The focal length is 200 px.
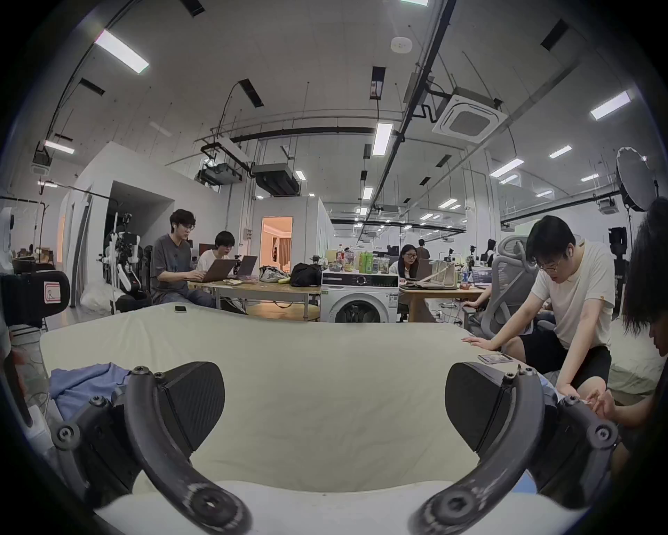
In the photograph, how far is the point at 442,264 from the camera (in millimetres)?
1474

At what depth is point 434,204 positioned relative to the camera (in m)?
7.406

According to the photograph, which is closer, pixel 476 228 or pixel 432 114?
pixel 432 114

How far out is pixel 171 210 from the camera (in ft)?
12.509

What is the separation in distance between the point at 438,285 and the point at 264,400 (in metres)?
1.456

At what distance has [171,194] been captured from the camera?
3.656 meters

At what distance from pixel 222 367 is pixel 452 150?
310.79 inches

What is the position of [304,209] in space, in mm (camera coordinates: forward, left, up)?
(6481, 989, 1978)

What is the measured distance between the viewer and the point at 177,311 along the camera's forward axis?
0.954 m

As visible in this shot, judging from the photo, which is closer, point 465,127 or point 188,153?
point 465,127

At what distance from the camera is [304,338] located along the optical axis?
2.900 ft

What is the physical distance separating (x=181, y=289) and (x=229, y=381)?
4.469 feet

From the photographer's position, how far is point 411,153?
19.757 ft

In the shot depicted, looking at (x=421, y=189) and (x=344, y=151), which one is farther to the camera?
(x=421, y=189)

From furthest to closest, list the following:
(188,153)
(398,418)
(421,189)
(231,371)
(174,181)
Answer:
(421,189), (188,153), (174,181), (231,371), (398,418)

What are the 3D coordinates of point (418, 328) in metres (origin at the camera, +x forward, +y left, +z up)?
(1.057, -0.495, -0.355)

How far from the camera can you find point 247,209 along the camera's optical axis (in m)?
6.154

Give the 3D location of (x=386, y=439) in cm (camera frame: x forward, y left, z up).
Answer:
(29.4, -10.5, -34.8)

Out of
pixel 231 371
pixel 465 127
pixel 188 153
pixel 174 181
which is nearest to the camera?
pixel 231 371

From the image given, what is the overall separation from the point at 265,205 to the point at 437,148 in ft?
20.763

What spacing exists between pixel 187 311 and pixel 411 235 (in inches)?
317.34

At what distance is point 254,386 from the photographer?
0.460m

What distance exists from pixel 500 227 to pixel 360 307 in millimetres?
6559
